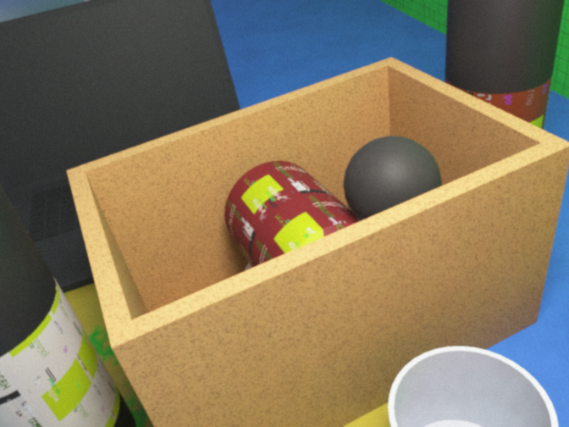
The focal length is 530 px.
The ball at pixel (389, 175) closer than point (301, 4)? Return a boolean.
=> true
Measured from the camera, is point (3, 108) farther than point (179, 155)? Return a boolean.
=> true
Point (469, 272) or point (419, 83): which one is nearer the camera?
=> point (469, 272)
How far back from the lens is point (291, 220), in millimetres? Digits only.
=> 377
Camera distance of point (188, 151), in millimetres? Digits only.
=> 435
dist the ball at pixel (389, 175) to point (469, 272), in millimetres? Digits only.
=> 90
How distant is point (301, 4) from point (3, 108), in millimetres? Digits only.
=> 762
